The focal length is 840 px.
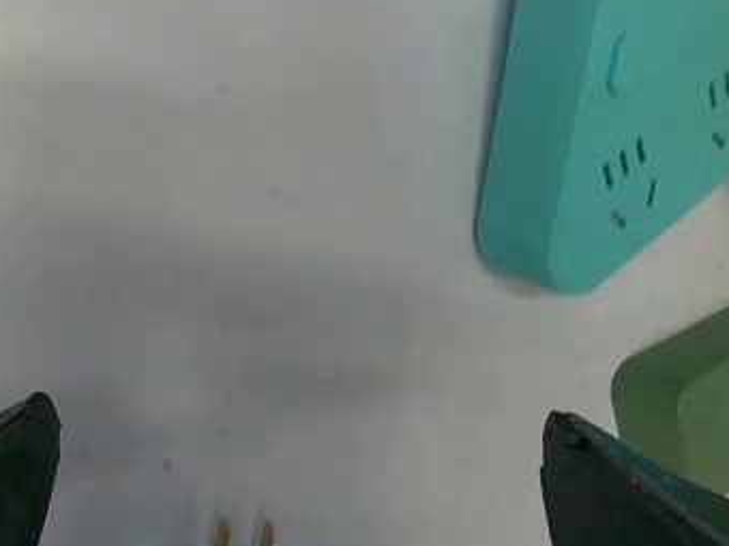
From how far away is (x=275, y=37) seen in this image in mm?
217

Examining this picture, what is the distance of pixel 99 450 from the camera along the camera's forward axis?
209 mm

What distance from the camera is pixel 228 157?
0.707 ft

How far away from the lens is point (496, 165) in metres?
0.238

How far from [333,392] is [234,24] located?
4.01 inches

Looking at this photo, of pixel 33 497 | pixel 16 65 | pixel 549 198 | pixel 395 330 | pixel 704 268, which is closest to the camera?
pixel 33 497

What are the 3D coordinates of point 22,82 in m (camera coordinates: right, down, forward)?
(-0.079, -0.044, 0.192)

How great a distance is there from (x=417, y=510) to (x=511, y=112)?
121mm

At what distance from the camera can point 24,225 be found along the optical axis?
195 mm

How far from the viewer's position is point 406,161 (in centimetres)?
23.8

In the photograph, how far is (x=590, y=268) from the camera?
0.764 feet

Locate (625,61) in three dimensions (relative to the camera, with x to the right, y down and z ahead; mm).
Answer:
(66, -53, 217)

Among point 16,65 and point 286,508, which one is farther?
point 286,508

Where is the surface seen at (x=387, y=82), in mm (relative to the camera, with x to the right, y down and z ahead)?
(6, -52, 233)

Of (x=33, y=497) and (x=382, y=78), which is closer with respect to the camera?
(x=33, y=497)

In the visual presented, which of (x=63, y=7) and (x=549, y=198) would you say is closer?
(x=63, y=7)

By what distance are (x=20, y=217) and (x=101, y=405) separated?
5.1cm

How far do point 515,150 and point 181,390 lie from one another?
11.0 cm

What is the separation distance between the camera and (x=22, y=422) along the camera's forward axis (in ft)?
0.426

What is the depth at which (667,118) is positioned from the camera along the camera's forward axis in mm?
232

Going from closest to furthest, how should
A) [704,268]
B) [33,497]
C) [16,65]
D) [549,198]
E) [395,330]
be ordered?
[33,497]
[16,65]
[549,198]
[395,330]
[704,268]

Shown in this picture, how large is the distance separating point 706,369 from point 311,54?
0.154 meters

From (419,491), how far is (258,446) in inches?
2.19
